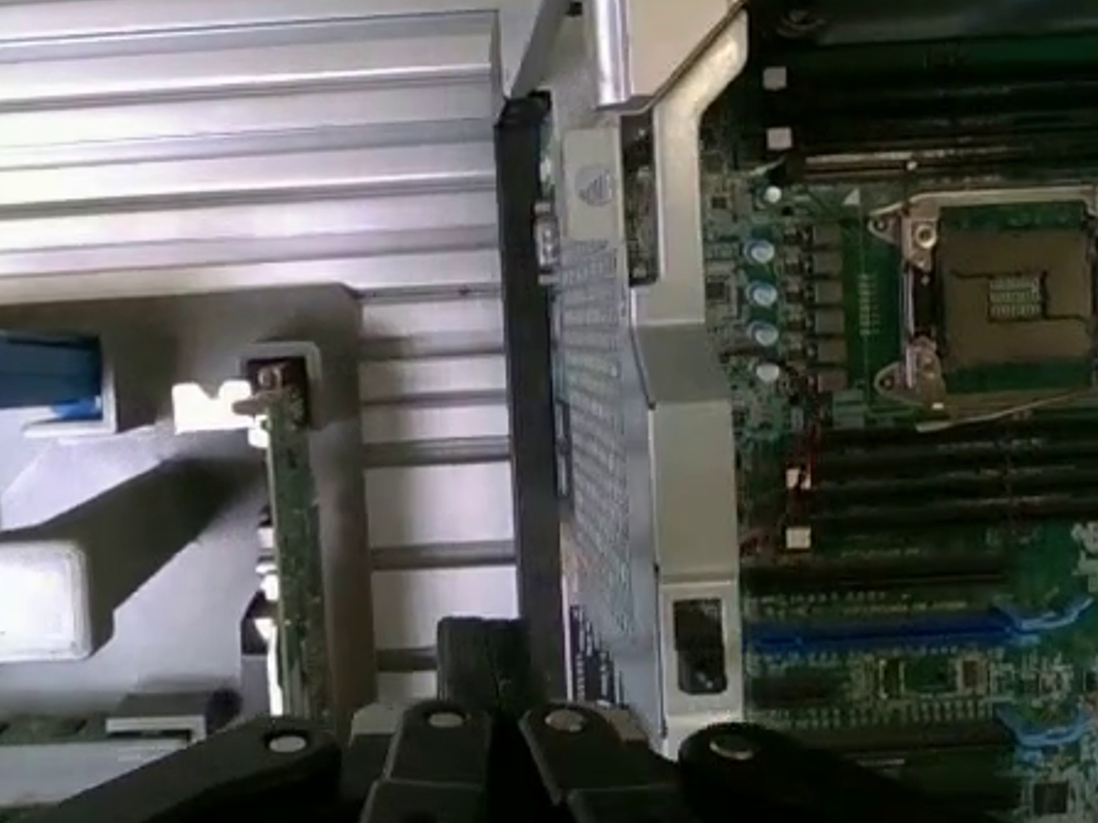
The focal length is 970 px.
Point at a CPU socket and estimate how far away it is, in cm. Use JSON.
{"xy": [1027, 288], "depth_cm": 33.9}
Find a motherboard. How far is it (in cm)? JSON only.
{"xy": [949, 227], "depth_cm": 34.0}
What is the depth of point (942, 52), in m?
0.337
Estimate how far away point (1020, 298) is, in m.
0.340
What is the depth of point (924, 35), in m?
0.334
